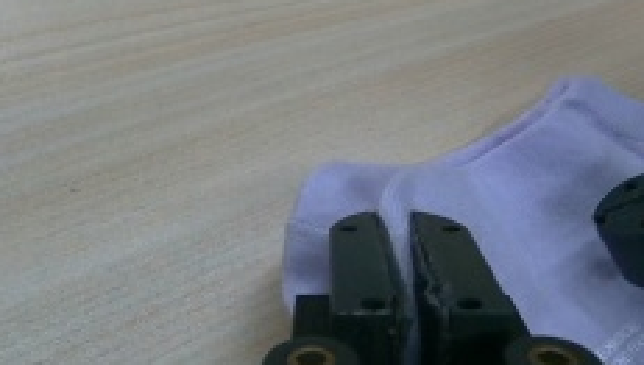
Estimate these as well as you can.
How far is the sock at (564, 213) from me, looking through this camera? Roughly 168 millimetres
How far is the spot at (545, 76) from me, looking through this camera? Roughly 207 millimetres
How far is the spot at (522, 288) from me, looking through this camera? Roughly 149 millimetres
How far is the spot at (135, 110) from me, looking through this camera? Roughly 154 millimetres
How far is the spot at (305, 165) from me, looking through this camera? Roughly 160 millimetres
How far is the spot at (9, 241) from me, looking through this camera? Roughly 129 millimetres
